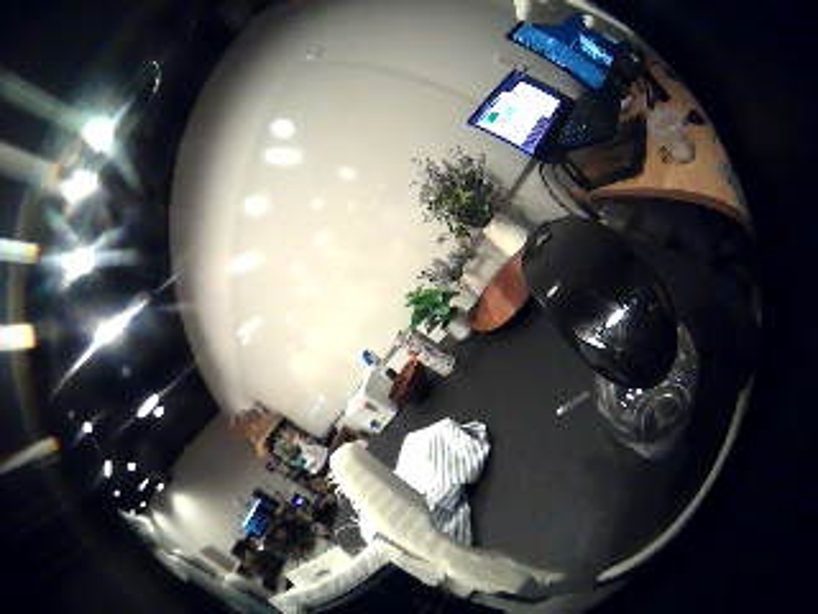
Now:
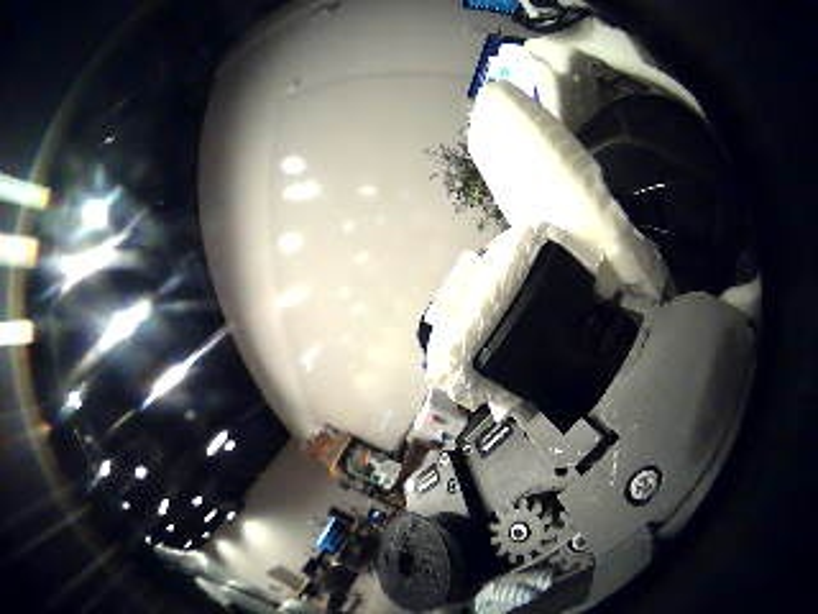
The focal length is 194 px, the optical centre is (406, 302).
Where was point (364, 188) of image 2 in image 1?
[344, 171]
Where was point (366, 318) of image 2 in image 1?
[315, 299]
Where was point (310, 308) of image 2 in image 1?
[261, 277]
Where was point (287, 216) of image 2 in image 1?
[262, 177]
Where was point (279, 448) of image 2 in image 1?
[207, 422]
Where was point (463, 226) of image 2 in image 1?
[426, 234]
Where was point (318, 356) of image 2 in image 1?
[258, 330]
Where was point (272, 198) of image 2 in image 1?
[253, 155]
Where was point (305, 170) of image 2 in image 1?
[293, 136]
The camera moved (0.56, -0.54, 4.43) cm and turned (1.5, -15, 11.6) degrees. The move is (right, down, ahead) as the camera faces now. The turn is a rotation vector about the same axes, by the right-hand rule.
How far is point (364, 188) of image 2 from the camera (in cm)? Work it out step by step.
Match in image 1: (344, 171)
Lens distortion: too large to triangulate
Estimated depth ≈ 71.7 cm
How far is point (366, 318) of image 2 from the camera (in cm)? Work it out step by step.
Match in image 1: (315, 299)
Lens distortion: small
Corrected for the turn = (315, 299) rotated by (-1.5, 15, -11.6) degrees = (373, 316)
Parallax in x = 373 − 366 = 7 px, too small to triangulate
Estimated depth ≈ 105.3 cm
